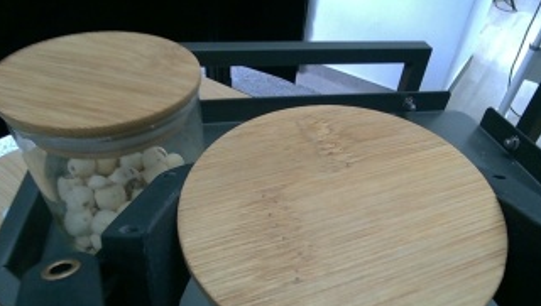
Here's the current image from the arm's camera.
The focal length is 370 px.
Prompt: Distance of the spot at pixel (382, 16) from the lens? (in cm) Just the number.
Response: 170.4

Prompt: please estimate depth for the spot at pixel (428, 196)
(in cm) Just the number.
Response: 5.9

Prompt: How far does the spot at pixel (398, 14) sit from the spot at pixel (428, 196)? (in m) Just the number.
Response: 1.816

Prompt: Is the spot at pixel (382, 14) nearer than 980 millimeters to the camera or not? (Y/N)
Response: N

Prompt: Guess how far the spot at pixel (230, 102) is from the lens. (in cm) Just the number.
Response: 22.8

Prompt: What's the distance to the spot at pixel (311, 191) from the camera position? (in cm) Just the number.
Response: 6.1

